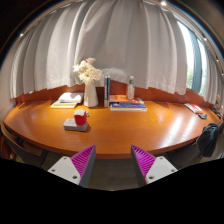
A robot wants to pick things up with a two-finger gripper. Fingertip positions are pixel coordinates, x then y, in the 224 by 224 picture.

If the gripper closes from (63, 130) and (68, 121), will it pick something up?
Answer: No

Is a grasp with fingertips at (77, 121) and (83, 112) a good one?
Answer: Yes

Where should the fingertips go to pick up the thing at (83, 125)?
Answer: [[72, 116], [87, 116]]

